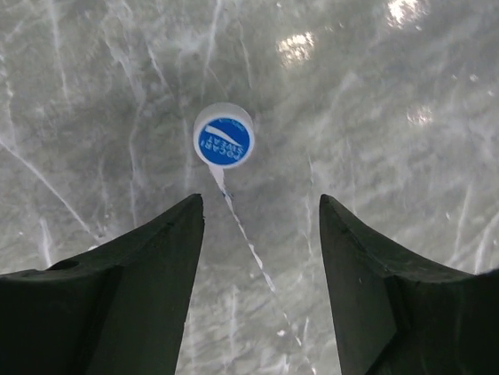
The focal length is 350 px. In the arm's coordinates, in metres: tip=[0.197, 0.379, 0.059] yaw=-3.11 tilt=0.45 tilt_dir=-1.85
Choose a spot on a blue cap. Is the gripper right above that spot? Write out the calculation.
Blue cap: at (223, 140)
Spot straight below the gripper: (251, 157)
Error right in the image ≈ -0.014 m
Error up in the image ≈ 0.017 m
Image right, in the arm's axes = (cos(yaw), sin(yaw)) = (cos(-3.11), sin(-3.11)) = (-1.000, -0.032)
Image up, in the arm's axes = (-sin(yaw), cos(yaw)) = (0.032, -1.000)
Move = error right * image right + error up * image up = -0.014 * (-1.000, -0.032) + 0.017 * (0.032, -1.000) = (0.015, -0.017) m
Goal = tip + move = (0.197, 0.379) + (0.015, -0.017) = (0.212, 0.362) m
Length of the move = sqrt(0.015^2 + (-0.017)^2) = 0.023 m
Lined up (within 0.02 m)? 0.023 >= 0.02, so no
